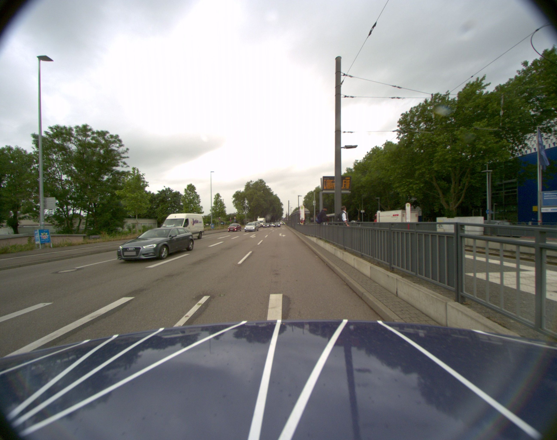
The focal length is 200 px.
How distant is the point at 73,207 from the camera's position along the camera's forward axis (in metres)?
27.9

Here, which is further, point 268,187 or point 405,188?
point 268,187

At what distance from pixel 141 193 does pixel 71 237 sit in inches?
501

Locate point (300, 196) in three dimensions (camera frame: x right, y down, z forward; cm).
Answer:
(266, -327, 2503)

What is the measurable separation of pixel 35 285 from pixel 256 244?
998 centimetres

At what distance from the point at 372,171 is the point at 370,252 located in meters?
46.3

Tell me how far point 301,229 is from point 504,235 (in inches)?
578

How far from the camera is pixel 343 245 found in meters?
6.75

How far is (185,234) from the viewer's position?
36.2ft

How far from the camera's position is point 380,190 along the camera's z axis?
167ft

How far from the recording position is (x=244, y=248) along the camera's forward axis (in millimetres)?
12172

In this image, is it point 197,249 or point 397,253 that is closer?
point 397,253

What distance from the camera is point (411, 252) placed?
3114 millimetres

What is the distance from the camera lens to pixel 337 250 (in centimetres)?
759

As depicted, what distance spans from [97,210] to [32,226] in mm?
20677

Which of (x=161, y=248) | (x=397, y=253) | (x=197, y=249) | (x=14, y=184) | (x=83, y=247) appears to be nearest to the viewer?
(x=397, y=253)

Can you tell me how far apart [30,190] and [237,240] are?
30313 millimetres

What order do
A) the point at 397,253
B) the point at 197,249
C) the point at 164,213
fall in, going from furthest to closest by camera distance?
the point at 164,213 > the point at 197,249 > the point at 397,253

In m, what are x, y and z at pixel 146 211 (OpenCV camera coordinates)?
(-15.78, -1.24, 23.23)

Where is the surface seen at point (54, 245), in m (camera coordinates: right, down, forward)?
(-15.18, 1.54, 13.19)

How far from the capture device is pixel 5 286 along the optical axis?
5856mm

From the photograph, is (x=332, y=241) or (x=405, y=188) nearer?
(x=332, y=241)

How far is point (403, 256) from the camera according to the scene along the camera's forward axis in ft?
10.9
